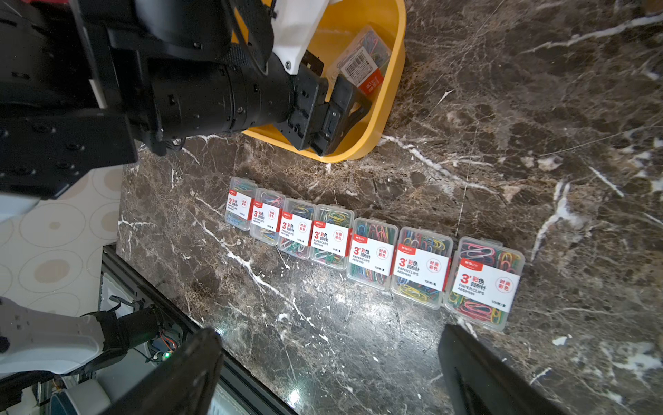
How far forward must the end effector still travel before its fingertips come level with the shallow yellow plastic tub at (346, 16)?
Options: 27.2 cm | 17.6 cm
27.2 cm
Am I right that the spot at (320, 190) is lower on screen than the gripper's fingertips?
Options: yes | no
no
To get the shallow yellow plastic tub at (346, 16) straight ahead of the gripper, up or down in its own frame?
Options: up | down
up
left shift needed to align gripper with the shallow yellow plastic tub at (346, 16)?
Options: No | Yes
No
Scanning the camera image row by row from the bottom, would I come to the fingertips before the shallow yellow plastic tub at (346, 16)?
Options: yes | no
yes
